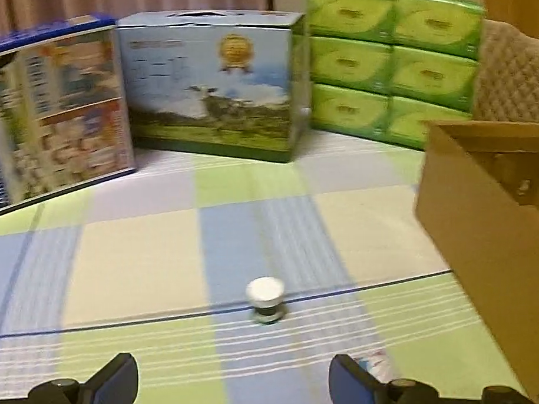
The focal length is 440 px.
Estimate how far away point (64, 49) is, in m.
0.463
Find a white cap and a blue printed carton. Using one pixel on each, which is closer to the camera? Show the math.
White cap: pixel (267, 292), depth ≈ 39.2 cm
Blue printed carton: pixel (17, 119), depth ≈ 48.5 cm
Comparison: 39.2 < 48.5
Answer: white cap
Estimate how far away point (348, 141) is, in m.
0.672
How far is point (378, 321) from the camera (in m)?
0.396
